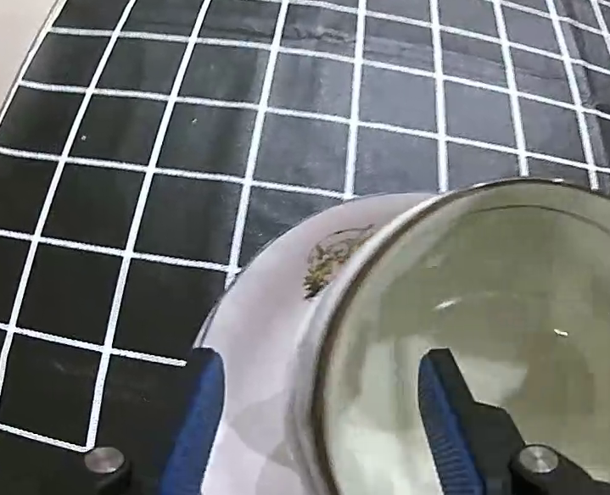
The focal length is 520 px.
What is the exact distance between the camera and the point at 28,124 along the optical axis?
25.5 centimetres

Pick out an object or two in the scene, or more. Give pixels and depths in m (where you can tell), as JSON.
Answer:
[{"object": "white plate", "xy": [259, 332], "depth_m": 0.186}, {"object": "black grid-lined counter", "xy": [394, 77], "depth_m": 0.291}, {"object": "floral bowl", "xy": [513, 401]}]

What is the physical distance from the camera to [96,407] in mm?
205

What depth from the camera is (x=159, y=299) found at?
22.7 cm

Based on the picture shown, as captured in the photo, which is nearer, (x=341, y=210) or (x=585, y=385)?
(x=585, y=385)

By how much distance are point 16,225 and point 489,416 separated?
9.15 inches

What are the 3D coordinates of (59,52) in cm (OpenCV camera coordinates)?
(-15.1, -11.7, 27.7)

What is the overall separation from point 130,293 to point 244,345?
7.6 cm

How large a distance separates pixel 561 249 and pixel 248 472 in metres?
0.120

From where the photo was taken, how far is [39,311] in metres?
0.218

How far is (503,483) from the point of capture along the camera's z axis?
0.243 feet

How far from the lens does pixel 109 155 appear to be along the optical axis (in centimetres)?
25.3

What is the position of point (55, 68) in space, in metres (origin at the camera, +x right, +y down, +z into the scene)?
(-0.150, -0.105, 0.272)

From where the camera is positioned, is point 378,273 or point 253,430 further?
point 253,430

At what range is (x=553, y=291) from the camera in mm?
127

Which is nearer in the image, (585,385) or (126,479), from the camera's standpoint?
(126,479)

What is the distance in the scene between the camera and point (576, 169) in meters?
0.280

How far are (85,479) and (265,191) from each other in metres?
0.193
